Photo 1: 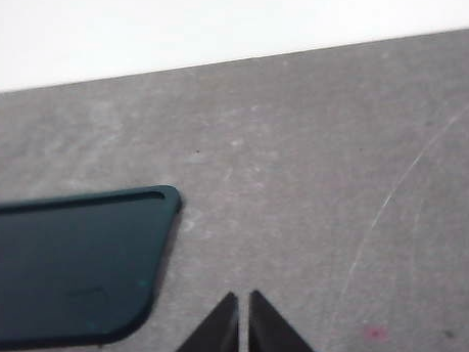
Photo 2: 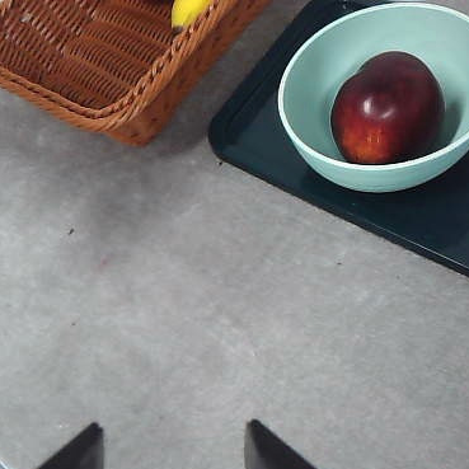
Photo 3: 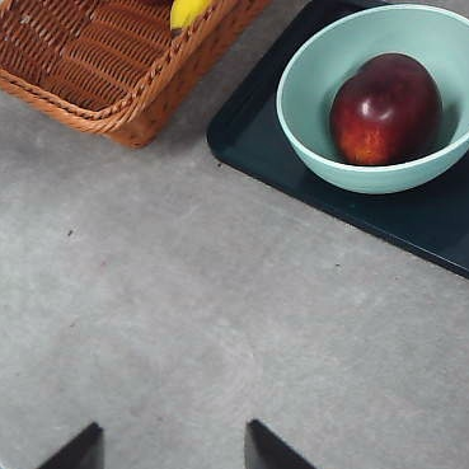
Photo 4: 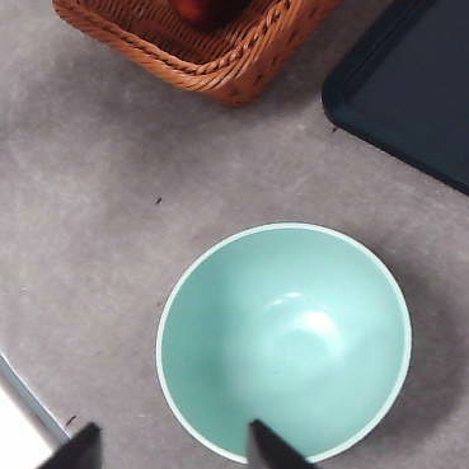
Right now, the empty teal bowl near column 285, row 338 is 209 mm from the gripper tips.
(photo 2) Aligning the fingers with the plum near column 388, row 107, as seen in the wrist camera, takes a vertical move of 58 mm up.
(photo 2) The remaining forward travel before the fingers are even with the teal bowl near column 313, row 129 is 284 mm.
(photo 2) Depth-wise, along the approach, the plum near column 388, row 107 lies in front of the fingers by 233 mm.
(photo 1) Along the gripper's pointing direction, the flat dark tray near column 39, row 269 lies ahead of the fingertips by 195 mm.
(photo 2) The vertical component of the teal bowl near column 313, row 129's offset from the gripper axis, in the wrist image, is 43 mm up.
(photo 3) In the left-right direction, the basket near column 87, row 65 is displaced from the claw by 72 mm to the left.
